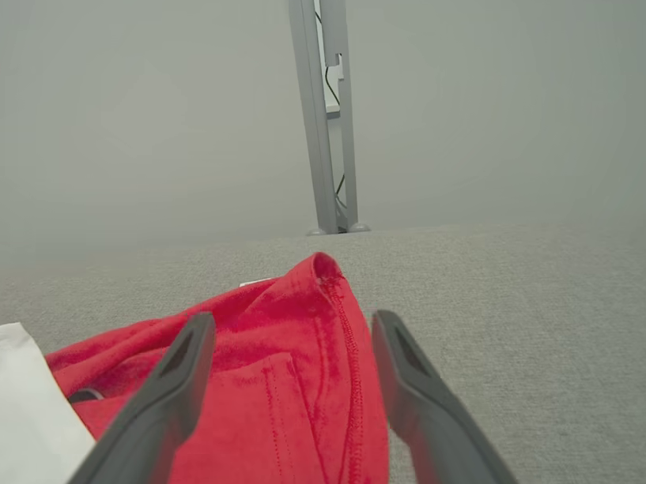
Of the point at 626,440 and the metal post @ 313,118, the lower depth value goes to the point at 626,440.
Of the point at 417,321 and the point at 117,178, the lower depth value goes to the point at 417,321.
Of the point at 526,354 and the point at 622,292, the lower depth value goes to the point at 526,354.
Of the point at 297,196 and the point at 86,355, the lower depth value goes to the point at 86,355.
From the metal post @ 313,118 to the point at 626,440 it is 0.555 meters.
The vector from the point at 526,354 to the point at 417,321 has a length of 0.060 meters.
